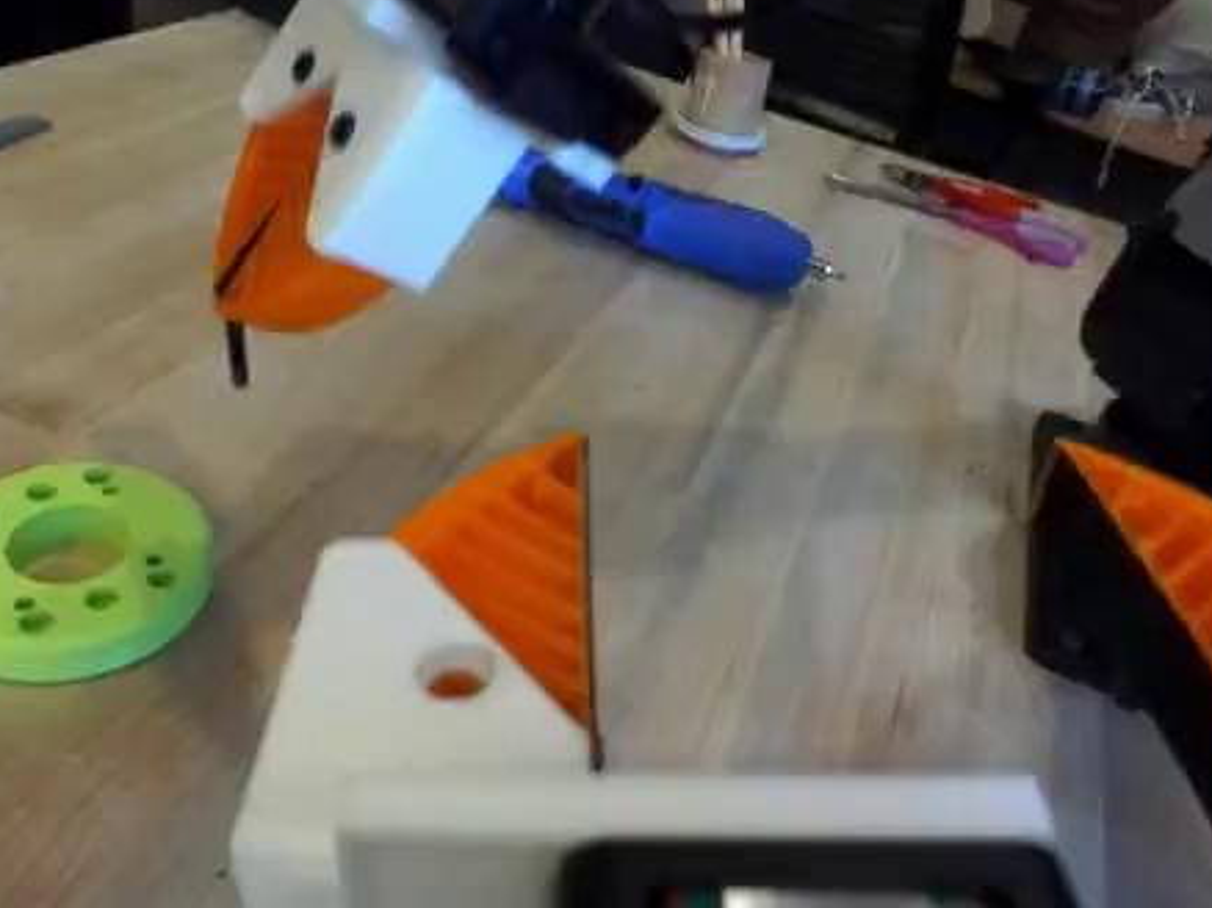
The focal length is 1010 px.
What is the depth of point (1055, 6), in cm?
161.1
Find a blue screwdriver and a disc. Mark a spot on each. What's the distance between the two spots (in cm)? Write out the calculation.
Blue screwdriver: at (671, 225), depth ~ 60.9 cm
Disc: at (67, 568), depth ~ 34.9 cm
Gap in the image plane ~ 28.7 cm
Depth gap = 60.9 - 34.9 = 26.0 cm
Straight-line distance = sqrt(gap in the image plane**2 + depth gap**2) = sqrt(28.7**2 + 26.0**2) = 38.7 cm
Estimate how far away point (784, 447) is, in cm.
49.8
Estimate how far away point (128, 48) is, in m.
0.750
